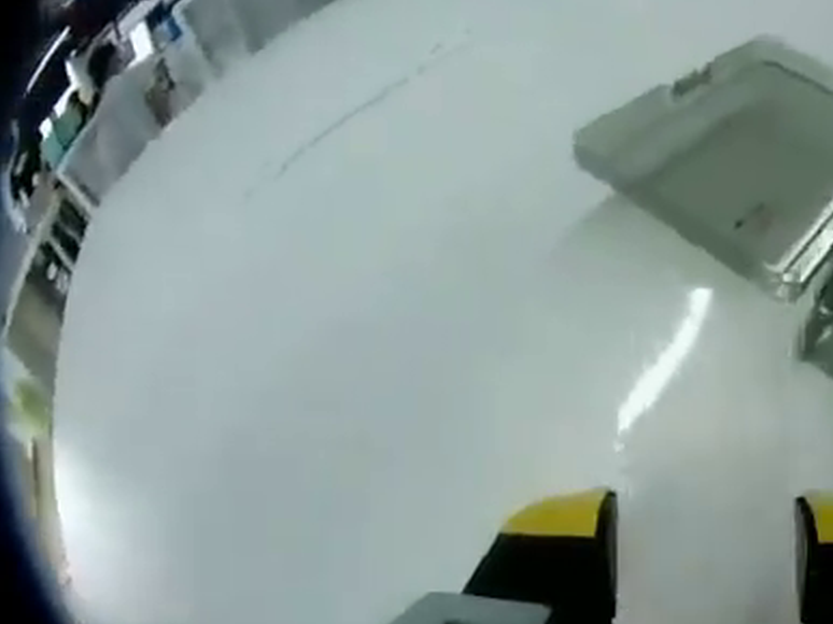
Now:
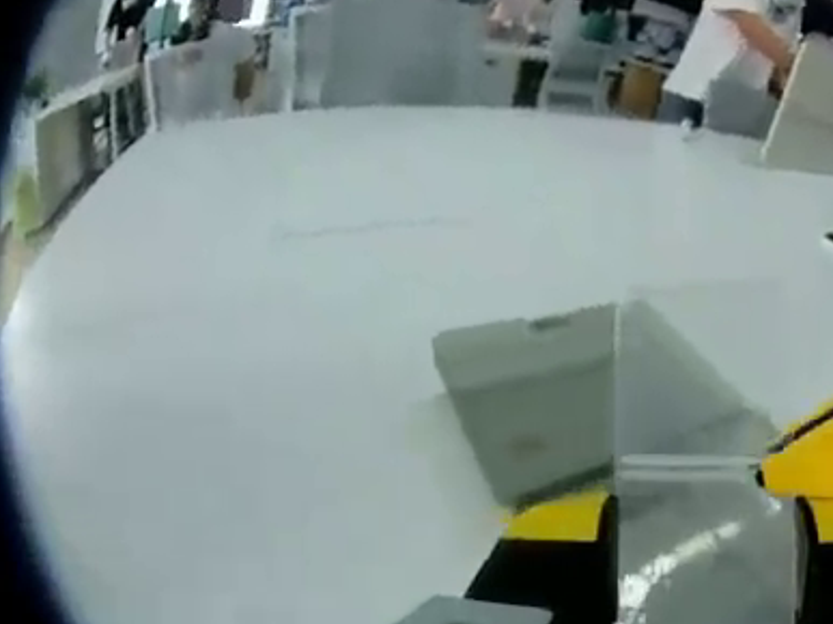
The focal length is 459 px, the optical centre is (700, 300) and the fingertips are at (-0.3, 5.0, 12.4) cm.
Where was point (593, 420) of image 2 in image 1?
[793, 165]
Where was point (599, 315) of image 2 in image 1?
[738, 57]
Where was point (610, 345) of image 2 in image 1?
[761, 84]
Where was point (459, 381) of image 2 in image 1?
[627, 172]
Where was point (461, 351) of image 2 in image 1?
[613, 141]
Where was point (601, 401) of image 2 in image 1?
[789, 144]
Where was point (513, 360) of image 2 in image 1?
[668, 133]
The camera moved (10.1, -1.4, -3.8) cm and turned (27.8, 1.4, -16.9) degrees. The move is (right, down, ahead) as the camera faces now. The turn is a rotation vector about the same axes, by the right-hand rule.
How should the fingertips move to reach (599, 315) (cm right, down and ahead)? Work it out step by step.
Match in image 1: (738, 57)
Lens distortion: large, but it has little effect on this depth
Without the rotation = (738, 57) rotated by (-27.8, -1.4, 16.9) degrees = (754, 314)
Shift in x = 754 − 599 = 155 px
Pixels from centre = 754 − 700 = 54 px
Depth = (focal length × move right − pixels from centre × move ahead) ÷ shift = (459 × 10.1 − 54 × (-3.8)) ÷ 155 = (4635.9 − (-205.2)) ÷ 155 = 4841.1 ÷ 155 = 31.2 cm
Right of the camera = (x − centre x) × depth ÷ focal length = (599 − 700) × 31.2 ÷ 459 = -6.9 cm
Down from the camera = (y − centre y) × depth ÷ focal length = (315 − 300) × 31.2 ÷ 459 = 1.0 cm
Offset = (right, down, depth) − fingertips = (-6.9, 1.0, 31.2) − (-0.3, 5.0, 12.4) = (-6.6, -4.0, 18.8) cm
Between the fingers? no
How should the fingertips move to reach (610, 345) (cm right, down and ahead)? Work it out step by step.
Match in image 1: (761, 84)
Lens distortion: large, but it has little effect on this depth
Without the rotation = (761, 84) rotated by (-27.8, -1.4, 16.9) degrees = (768, 341)
Shift in x = 768 − 610 = 158 px
Pixels from centre = 768 − 700 = 68 px
Depth = (focal length × move right − pixels from centre × move ahead) ÷ shift = (459 × 10.1 − 68 × (-3.8)) ÷ 158 = (4635.9 − (-258.4)) ÷ 158 = 4894.3 ÷ 158 = 31.0 cm
Right of the camera = (x − centre x) × depth ÷ focal length = (610 − 700) × 31.0 ÷ 459 = -6.1 cm
Down from the camera = (y − centre y) × depth ÷ focal length = (345 − 300) × 31.0 ÷ 459 = 3.0 cm
Offset = (right, down, depth) − fingertips = (-6.1, 3.0, 31.0) − (-0.3, 5.0, 12.4) = (-5.8, -2.0, 18.6) cm
Between the fingers? no
